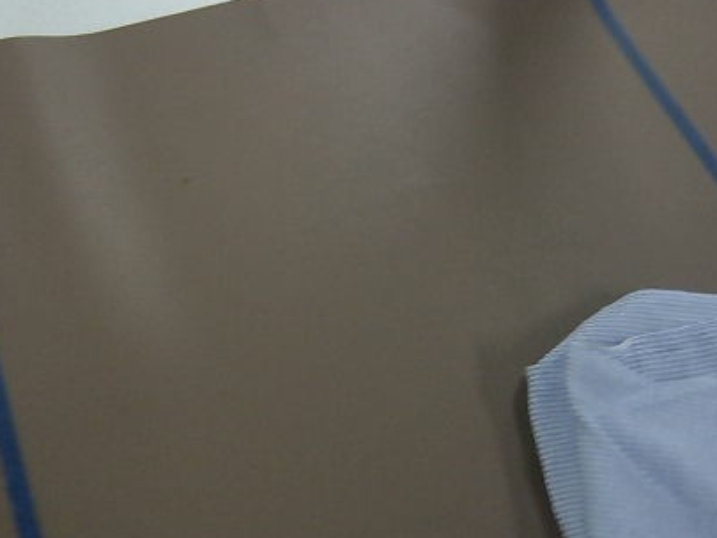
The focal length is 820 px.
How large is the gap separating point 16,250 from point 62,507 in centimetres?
13.4

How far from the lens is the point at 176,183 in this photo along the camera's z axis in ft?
1.43

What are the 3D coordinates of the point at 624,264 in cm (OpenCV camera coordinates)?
(13.6, -0.2, 43.5)

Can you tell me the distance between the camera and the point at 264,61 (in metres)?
0.48

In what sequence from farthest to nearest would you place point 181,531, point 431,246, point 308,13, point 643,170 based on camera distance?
point 308,13 → point 643,170 → point 431,246 → point 181,531

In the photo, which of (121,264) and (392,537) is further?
(121,264)

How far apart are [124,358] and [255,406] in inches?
2.64

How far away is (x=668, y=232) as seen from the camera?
0.45 metres

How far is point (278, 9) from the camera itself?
0.50 meters

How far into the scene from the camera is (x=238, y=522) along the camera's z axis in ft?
1.16

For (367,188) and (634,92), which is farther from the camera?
(634,92)

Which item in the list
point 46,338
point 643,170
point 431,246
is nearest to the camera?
point 46,338

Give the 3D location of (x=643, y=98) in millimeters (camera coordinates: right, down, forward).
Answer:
(164, -99, 490)

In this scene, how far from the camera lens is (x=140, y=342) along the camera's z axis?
15.35 inches

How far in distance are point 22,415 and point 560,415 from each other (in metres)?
0.25

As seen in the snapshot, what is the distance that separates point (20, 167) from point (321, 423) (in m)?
0.21

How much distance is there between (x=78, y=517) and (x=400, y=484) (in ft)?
0.47

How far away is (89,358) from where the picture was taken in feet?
1.26

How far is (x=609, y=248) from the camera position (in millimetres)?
439

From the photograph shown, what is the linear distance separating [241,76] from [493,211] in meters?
0.16

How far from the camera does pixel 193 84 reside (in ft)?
1.53

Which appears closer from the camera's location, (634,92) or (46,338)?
(46,338)

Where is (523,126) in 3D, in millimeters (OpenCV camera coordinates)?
(92, -80, 473)
